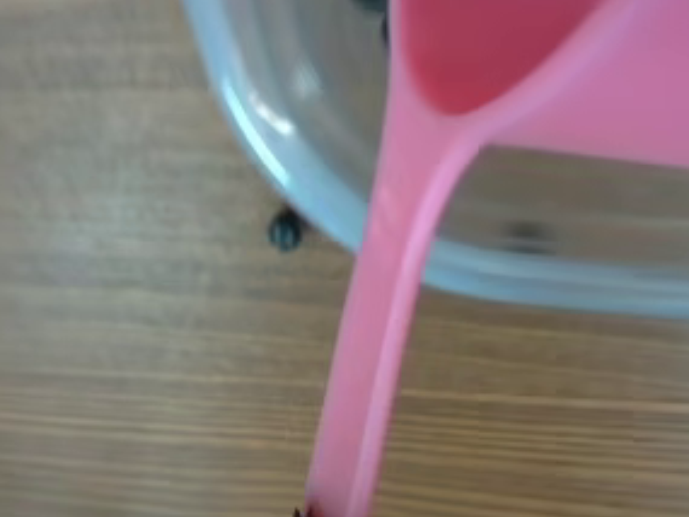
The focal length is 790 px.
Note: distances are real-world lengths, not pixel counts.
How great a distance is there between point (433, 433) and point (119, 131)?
128mm

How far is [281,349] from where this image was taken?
0.750 ft

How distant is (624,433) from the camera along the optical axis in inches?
8.90

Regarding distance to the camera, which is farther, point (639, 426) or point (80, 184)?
point (639, 426)

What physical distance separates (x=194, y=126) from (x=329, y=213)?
90mm

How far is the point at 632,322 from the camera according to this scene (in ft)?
0.659

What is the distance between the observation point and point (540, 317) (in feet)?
0.671

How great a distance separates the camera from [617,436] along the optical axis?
22.7cm

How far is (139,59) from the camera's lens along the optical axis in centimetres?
17.7

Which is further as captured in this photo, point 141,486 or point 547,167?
point 141,486

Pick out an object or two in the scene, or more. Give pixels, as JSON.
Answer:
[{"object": "clear tub", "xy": [276, 170]}]

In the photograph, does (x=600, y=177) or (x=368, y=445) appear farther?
(x=600, y=177)

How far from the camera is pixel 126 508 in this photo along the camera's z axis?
30.1 cm

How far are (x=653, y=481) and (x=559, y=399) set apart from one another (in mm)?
46

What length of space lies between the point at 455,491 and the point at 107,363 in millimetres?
121

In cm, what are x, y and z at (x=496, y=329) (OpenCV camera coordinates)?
(4.0, 1.9, 20.9)

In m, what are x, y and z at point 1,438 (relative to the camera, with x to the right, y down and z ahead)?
(-0.128, 0.067, 0.285)

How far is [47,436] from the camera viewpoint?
0.915 feet
